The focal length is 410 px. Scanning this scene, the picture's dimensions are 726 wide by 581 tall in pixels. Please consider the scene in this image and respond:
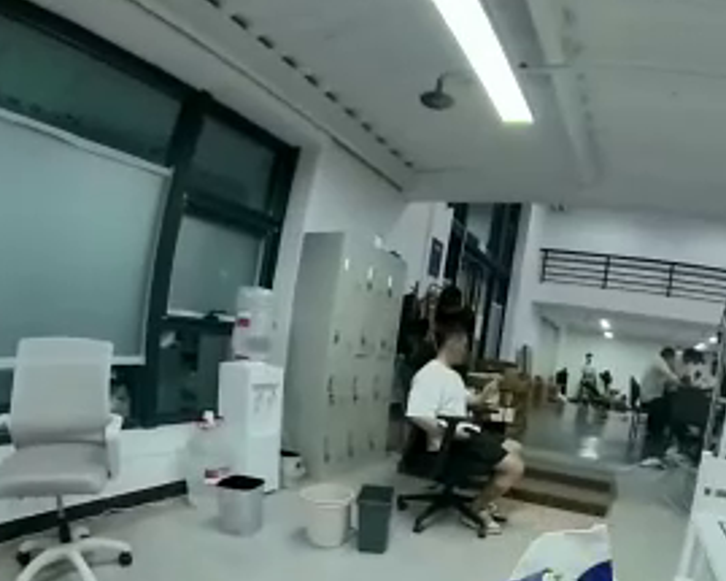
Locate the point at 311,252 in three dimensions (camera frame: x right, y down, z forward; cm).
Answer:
(-39.0, -28.7, 335.4)

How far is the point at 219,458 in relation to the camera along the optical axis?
246.9cm

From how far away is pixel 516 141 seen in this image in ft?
10.949

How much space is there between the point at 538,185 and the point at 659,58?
5.973 ft

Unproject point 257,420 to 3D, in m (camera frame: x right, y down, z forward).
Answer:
(-0.686, 0.768, 2.600)

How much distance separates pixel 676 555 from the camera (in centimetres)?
151.9

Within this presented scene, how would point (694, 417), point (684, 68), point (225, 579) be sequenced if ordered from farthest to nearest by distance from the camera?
point (694, 417), point (684, 68), point (225, 579)

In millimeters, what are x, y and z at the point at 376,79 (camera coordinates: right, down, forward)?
(16, -1517, 3042)

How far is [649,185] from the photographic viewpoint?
117.71 inches

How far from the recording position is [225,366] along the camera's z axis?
2.657m

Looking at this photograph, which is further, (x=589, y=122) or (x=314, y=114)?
(x=314, y=114)

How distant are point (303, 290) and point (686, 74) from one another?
9.657 feet

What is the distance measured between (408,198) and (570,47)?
251.7 cm

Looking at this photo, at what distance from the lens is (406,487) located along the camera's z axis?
2.784 m

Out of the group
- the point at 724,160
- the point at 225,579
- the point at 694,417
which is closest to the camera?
the point at 225,579

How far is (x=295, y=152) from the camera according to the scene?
3703 mm

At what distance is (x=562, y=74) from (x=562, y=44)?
0.186 metres

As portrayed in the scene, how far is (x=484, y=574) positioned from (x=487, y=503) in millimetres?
592

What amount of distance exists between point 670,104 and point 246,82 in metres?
2.737

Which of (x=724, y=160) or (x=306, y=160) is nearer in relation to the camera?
(x=724, y=160)

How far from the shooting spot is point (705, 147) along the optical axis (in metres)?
2.318

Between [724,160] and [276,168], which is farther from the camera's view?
[276,168]

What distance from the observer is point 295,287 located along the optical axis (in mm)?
3380
